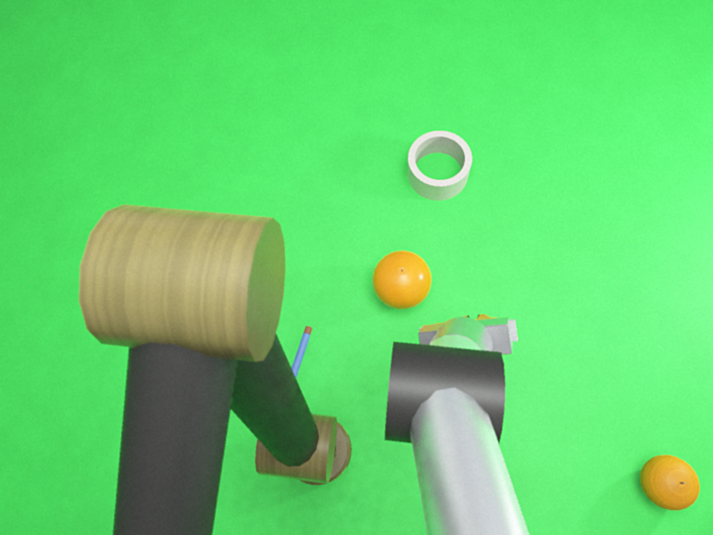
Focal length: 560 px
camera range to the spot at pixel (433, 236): 33.7in
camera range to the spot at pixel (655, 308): 31.5in
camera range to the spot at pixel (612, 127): 35.5in
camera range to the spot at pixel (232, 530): 29.0in
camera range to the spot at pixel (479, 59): 37.9in
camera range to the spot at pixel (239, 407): 14.3in
